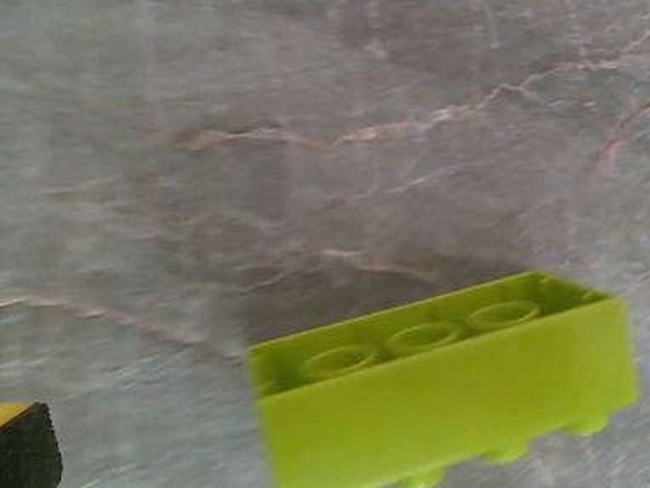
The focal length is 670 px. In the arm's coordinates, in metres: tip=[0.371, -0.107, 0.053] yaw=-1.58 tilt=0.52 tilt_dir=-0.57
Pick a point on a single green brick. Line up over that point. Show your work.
Single green brick: pixel (441, 385)
Going straight down, the gripper lands at: (363, 413)
Error right in the picture ≈ 0.013 m
Error up in the picture ≈ 0.004 m
Picture right, in the arm's axes = (cos(yaw), sin(yaw)) = (cos(-1.58), sin(-1.58)) = (-0.009, -1.000)
Picture up, in the arm's axes = (-sin(yaw), cos(yaw)) = (1.000, -0.009)
Move = error right × picture right + error up × picture up = 0.013 × (-0.009, -1.000) + 0.004 × (1.000, -0.009) = (0.004, -0.013) m
New position = tip + move = (0.371, -0.107) + (0.004, -0.013) = (0.375, -0.120) m
Distance to move = √(0.004² + (-0.013)²) = 0.014 m
Lined up to begin with (within 0.02 m)? 0.014 < 0.02, so yes
